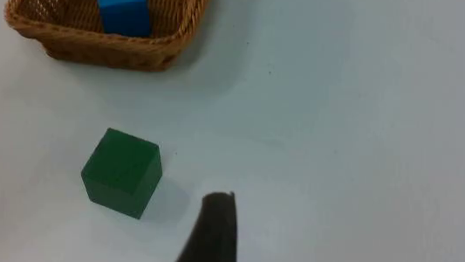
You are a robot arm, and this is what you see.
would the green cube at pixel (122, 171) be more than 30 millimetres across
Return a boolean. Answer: True
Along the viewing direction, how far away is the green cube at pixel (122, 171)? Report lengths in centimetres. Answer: About 43.5 centimetres
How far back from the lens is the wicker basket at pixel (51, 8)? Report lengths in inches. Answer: About 23.2 inches
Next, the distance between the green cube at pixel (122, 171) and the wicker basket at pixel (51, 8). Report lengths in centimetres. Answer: About 24.2 centimetres
